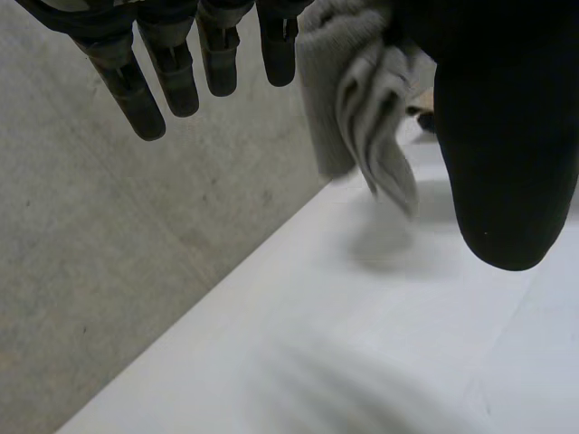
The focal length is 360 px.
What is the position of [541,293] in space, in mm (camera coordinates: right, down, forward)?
(209, 61, 292)

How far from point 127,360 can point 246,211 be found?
1.176ft

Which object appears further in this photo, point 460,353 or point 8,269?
point 8,269

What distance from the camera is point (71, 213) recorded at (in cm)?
59.3

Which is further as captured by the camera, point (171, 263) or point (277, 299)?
point (171, 263)

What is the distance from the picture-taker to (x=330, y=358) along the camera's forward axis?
35.7 centimetres

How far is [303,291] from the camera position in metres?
0.495

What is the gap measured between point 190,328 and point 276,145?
419mm

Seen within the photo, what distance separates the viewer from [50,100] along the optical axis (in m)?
0.577

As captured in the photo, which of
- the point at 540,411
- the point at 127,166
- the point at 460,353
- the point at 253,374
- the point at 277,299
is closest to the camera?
the point at 540,411

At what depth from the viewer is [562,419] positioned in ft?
0.702

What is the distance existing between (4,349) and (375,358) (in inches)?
22.64

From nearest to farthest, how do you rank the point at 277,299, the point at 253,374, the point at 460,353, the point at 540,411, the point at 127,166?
1. the point at 540,411
2. the point at 460,353
3. the point at 253,374
4. the point at 277,299
5. the point at 127,166

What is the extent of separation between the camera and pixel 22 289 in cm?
56.0

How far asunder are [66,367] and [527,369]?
65.8 centimetres

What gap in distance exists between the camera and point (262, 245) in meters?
0.753

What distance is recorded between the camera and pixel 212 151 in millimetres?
714

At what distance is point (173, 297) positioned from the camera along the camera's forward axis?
677 millimetres

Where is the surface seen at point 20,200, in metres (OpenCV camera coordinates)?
(-0.429, -0.031, 0.558)

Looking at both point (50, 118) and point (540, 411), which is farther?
point (50, 118)

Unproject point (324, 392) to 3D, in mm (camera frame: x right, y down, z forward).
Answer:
(31, 160, 326)

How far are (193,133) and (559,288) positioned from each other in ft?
2.035

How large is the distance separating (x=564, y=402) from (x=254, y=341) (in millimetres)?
327
